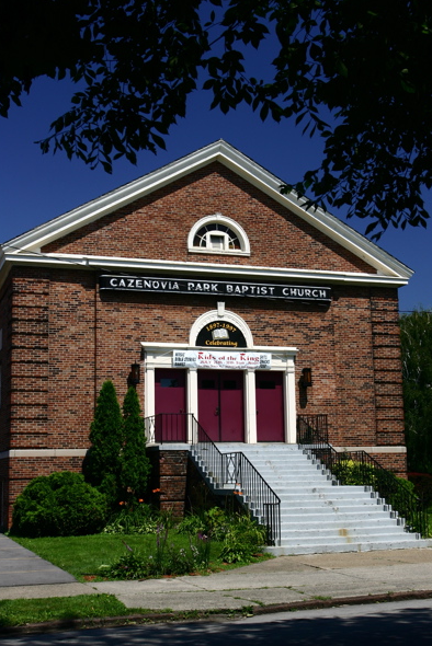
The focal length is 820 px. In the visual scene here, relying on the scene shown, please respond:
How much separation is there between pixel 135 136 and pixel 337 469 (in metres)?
14.3

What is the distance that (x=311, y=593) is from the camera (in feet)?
37.7

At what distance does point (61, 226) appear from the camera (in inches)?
857

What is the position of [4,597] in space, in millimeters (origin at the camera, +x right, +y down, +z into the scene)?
(-2989, 3889, 11569)

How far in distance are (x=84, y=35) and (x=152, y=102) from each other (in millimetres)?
1492

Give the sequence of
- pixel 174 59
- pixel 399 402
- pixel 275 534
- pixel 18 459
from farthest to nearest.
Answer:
pixel 399 402, pixel 18 459, pixel 275 534, pixel 174 59

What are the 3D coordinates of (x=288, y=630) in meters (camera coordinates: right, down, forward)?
(0.81, 3.40, 9.03)

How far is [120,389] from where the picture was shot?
2166cm

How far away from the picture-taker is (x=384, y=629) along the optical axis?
29.1 ft

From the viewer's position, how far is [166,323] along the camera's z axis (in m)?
22.4

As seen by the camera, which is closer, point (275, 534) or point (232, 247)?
point (275, 534)

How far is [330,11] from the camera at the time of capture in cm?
811

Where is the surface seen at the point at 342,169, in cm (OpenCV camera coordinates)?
(149, -182, 968)

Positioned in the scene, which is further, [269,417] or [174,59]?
[269,417]

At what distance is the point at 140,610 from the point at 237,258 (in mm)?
14352

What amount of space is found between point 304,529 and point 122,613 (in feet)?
25.7

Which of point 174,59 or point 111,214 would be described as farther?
point 111,214

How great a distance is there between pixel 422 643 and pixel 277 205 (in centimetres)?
1757

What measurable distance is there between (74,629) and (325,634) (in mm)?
3039

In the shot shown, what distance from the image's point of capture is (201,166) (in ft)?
77.7

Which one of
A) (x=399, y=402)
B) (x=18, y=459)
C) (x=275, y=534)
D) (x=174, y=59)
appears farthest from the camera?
(x=399, y=402)

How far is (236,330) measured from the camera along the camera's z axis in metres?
23.1

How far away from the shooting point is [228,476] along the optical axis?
19439mm
